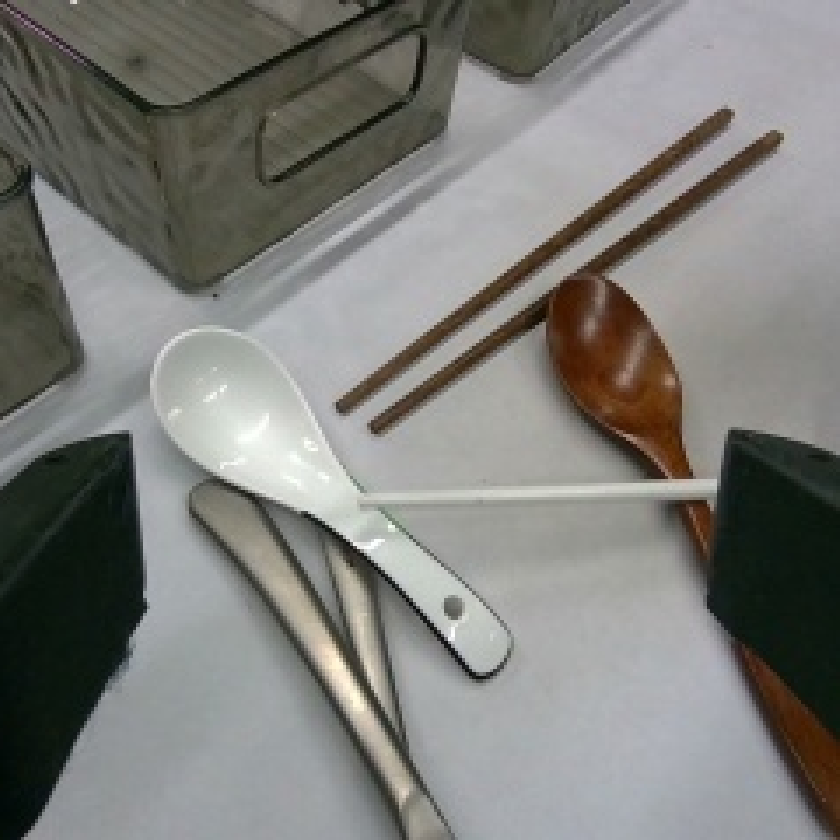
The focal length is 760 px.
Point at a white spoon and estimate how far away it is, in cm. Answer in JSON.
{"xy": [236, 414], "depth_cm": 23.5}
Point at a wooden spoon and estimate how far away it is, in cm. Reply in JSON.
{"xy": [610, 358], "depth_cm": 25.1}
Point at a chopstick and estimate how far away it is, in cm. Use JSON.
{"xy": [715, 124], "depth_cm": 34.9}
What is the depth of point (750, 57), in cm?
39.3
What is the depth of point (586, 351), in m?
0.253
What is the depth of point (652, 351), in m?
0.255
